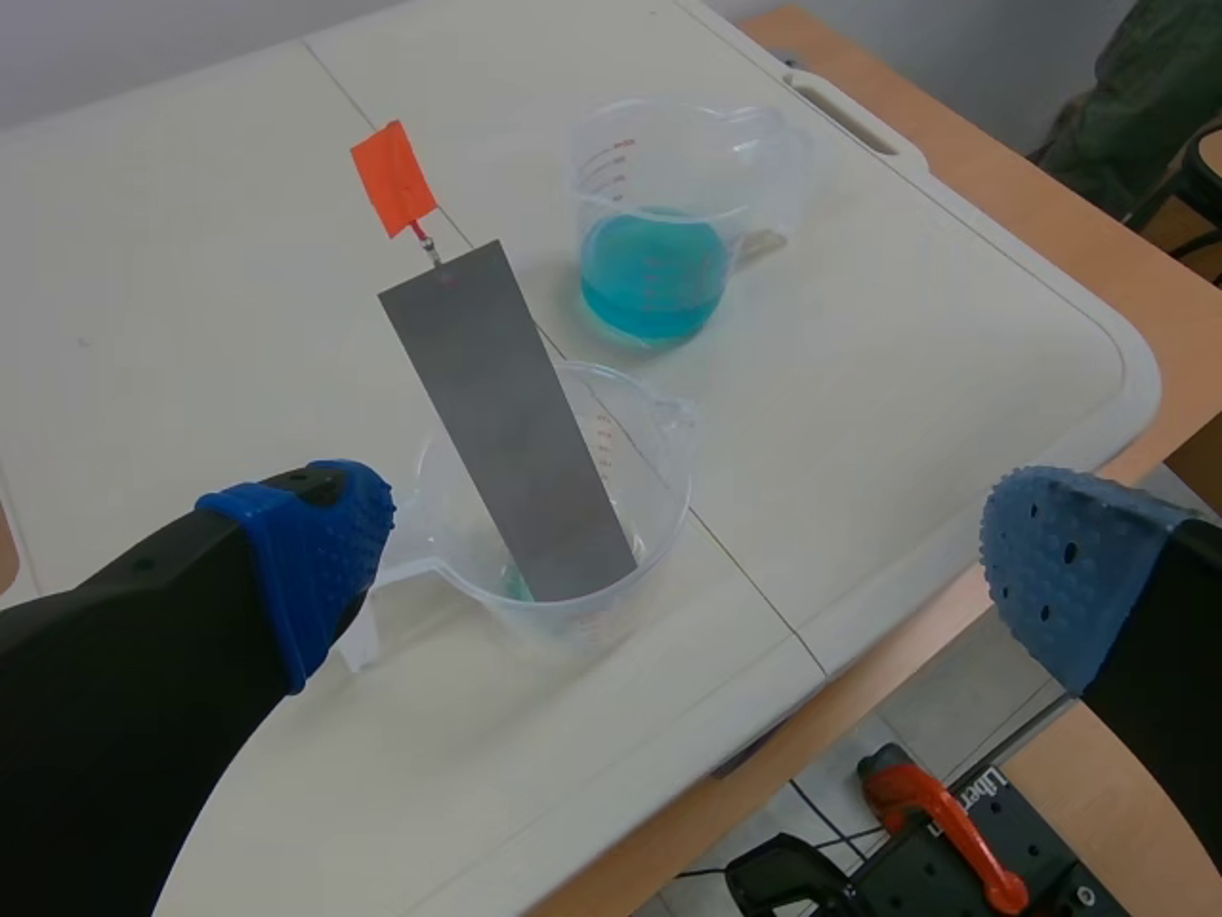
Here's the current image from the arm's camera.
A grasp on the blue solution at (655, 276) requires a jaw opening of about 74 mm.
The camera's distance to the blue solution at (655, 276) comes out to 359 mm.
